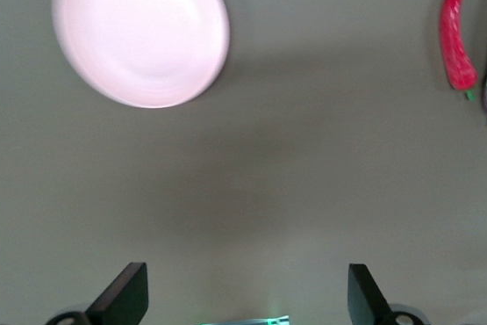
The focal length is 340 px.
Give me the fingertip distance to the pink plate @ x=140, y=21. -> Distance is 36.3 cm.
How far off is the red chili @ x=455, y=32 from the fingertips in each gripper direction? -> Approximately 25.0 cm to the right, 18.0 cm up and 29.1 cm forward.
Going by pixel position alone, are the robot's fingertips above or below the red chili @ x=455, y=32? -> The robot's fingertips appear below the red chili @ x=455, y=32 in the image.
